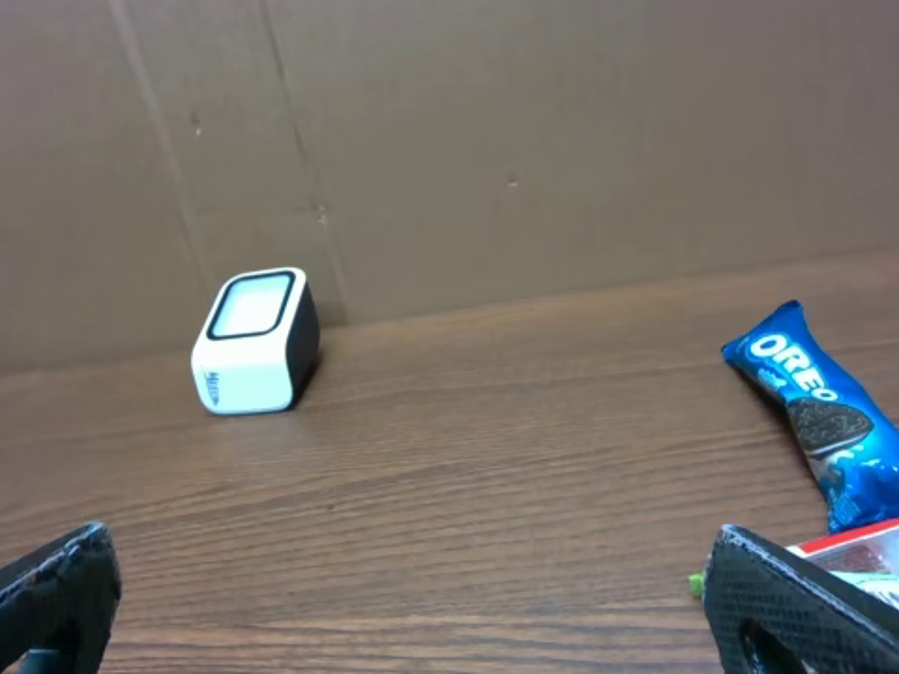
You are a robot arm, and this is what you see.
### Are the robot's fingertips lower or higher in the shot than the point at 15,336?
lower

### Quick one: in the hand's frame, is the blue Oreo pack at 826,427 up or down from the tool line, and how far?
0.107 m down

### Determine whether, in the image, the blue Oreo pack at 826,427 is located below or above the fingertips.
above

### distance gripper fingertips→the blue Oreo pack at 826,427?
0.317 m

